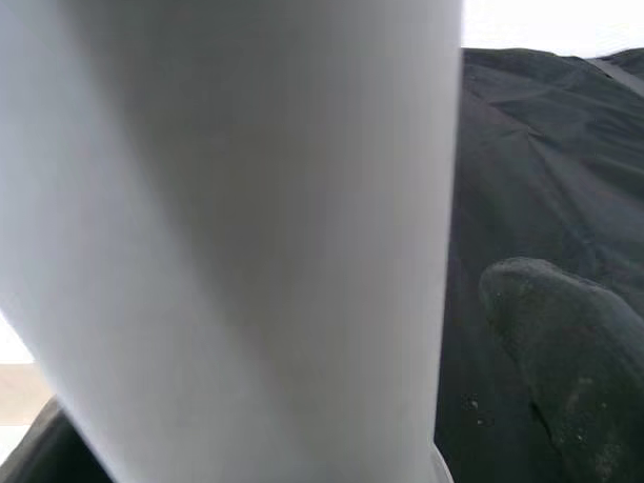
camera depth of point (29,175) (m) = 0.049
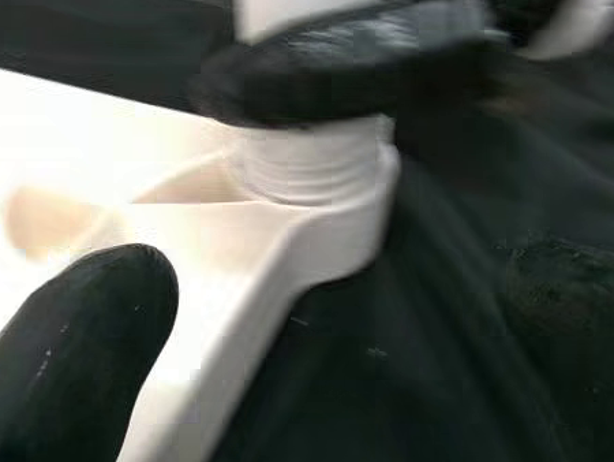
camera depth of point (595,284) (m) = 0.077
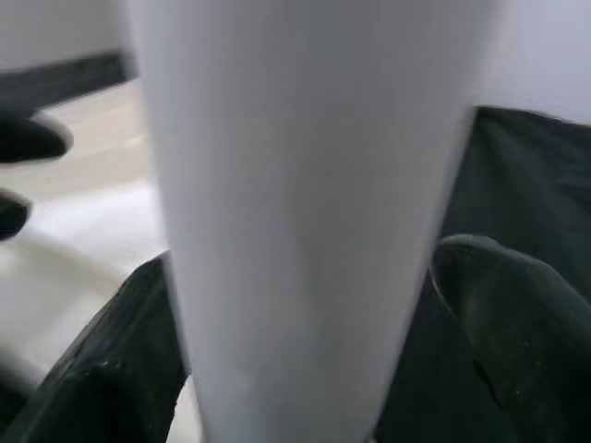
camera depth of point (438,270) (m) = 0.092
